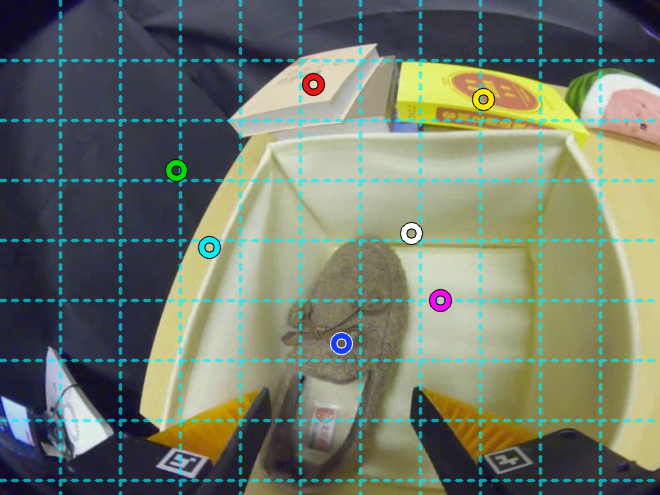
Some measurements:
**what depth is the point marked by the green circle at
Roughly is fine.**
~28 inches

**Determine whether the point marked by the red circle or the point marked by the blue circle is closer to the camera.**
The point marked by the blue circle

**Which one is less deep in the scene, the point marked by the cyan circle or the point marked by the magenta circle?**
The point marked by the magenta circle

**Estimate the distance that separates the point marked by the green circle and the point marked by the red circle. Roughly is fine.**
~22 inches

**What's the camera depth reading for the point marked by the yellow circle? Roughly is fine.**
~11 inches

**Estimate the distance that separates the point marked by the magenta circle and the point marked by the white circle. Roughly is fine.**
~3 inches

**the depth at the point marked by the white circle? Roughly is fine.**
~9 inches

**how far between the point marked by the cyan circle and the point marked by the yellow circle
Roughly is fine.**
~17 inches

